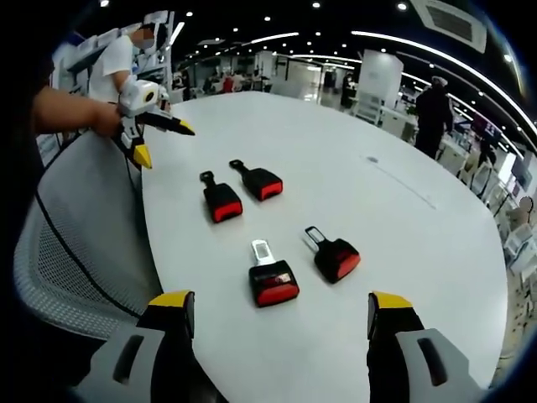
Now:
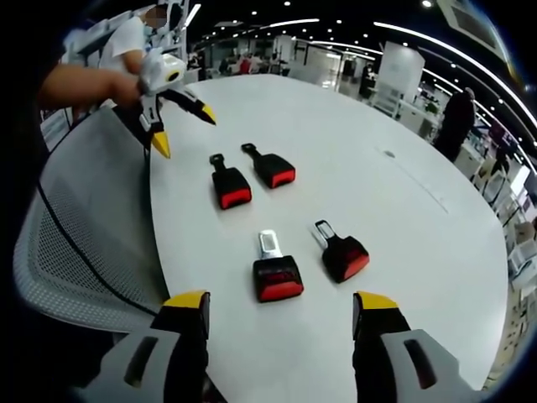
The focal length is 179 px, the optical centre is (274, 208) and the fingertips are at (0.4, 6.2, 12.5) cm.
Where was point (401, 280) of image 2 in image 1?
[394, 275]
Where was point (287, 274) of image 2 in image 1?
[282, 277]
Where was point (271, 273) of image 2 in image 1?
[267, 278]
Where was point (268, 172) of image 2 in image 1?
[256, 185]
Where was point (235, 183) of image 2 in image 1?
[226, 197]
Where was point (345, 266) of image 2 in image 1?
[337, 267]
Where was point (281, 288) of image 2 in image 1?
[277, 292]
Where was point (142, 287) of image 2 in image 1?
[142, 299]
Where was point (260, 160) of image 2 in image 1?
[248, 175]
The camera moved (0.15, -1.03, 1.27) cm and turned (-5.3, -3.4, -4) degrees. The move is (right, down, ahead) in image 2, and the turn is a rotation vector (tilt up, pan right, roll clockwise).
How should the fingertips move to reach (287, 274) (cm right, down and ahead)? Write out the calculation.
Same point in image 1: (282, 277)
Lens distortion: small
Without the rotation = (282, 277) rotated by (5.3, 3.4, 4) degrees = (288, 260)
Parallax in y = 260 − 274 = -14 px
Pixels from centre = 260 − 208 = 52 px
Depth = (focal length × move down − pixels from centre × move ahead) / parallax = (179 × (-1.03) − 52 × 1.27) / (-14) = (-184.37 − 66.04) / (-14) = -250.41 / (-14) = 17.9 cm
Right of the camera ≈ 1.3 cm
Down from the camera ≈ 6.9 cm
From the fingertips = (right, down, depth) − fingertips = (1.3, 6.9, 17.9) − (0.4, 6.2, 12.5) = (0.9, 0.7, 5.4) cm
Is that point where the fingertips would close? no
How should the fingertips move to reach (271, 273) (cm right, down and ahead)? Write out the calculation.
Same point in image 1: (267, 278)
Lens distortion: too large to triangulate
Estimated depth ≈ 18.3 cm
Right of the camera ≈ -0.3 cm
Down from the camera ≈ 7.0 cm
From the fingertips = (right, down, depth) − fingertips = (-0.3, 7.0, 18.3) − (0.4, 6.2, 12.5) = (-0.7, 0.8, 5.8) cm
Is that point where the fingertips would close? no
